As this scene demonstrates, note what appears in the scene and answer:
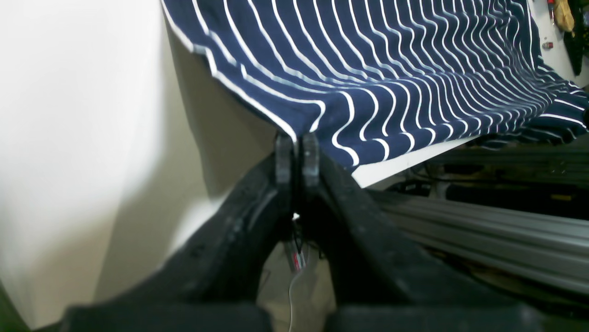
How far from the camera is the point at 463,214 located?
0.376 m

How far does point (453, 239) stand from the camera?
0.371 m

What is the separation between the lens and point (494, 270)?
33.3 centimetres

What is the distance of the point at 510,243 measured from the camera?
1.025 ft

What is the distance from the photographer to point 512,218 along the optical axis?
12.97 inches

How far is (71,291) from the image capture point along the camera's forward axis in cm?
19.4

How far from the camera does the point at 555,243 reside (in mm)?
279

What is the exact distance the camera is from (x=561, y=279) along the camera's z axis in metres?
0.273
